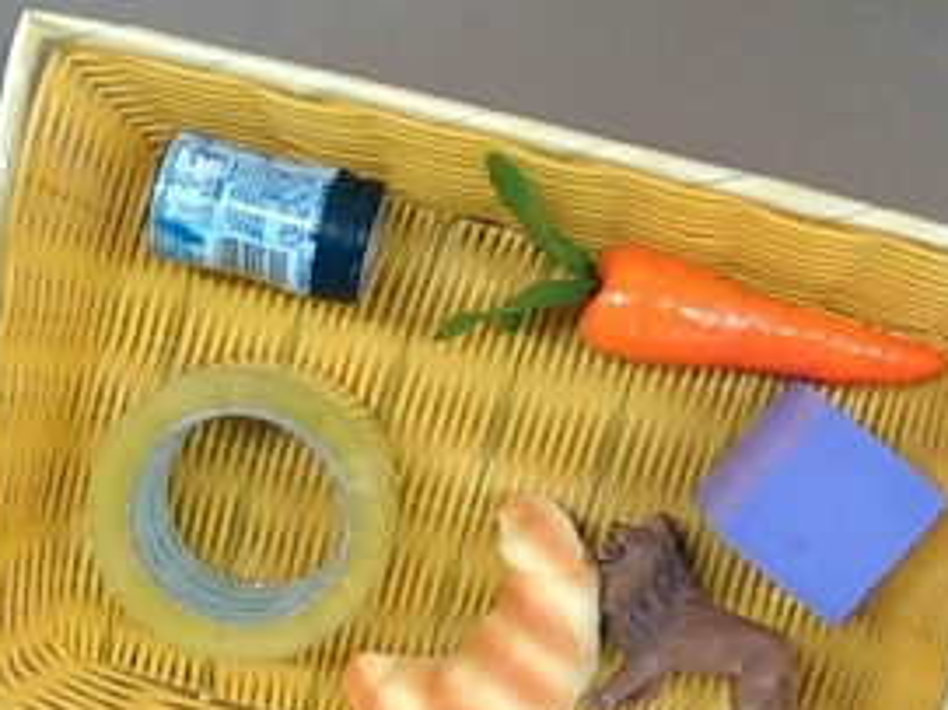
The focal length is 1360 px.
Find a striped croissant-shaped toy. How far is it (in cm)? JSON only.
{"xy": [467, 704], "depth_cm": 52.6}
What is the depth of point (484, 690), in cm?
52.5
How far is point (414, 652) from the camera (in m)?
0.56
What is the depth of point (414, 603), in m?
0.55
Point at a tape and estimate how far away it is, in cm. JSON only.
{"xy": [225, 617], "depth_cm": 50.7}
